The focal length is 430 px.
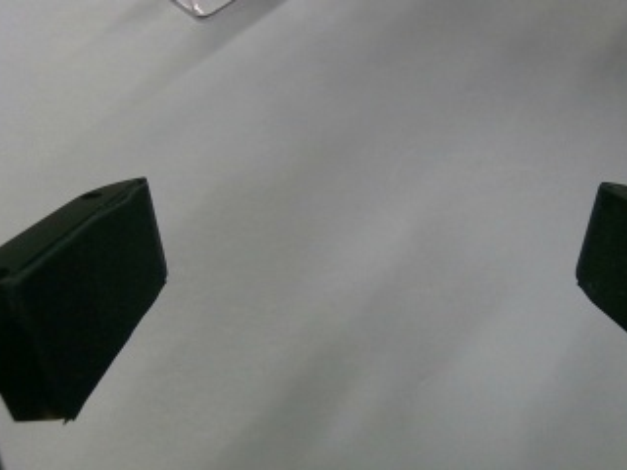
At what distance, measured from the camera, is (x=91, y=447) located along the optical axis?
158 mm

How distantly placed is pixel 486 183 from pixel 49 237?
0.556 feet

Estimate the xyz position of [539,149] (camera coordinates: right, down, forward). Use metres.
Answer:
(0.106, -0.040, 0.191)

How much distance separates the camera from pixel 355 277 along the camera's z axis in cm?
17.4

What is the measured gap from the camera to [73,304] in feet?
0.222

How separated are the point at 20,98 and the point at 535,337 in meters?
0.288

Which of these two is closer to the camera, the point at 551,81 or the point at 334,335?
the point at 334,335

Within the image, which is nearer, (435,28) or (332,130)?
(332,130)

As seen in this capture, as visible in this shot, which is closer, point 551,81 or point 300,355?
point 300,355

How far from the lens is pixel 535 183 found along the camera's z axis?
0.183 metres

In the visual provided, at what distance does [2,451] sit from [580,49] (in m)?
0.315

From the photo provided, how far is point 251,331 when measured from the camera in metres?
0.170

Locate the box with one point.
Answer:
(202, 6)

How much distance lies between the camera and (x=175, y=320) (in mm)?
176

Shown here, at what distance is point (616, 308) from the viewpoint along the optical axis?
0.255 ft

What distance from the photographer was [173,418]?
0.520ft

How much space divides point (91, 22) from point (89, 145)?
0.102 m

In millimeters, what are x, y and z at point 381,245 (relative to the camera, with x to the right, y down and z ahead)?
(29, 5, 179)
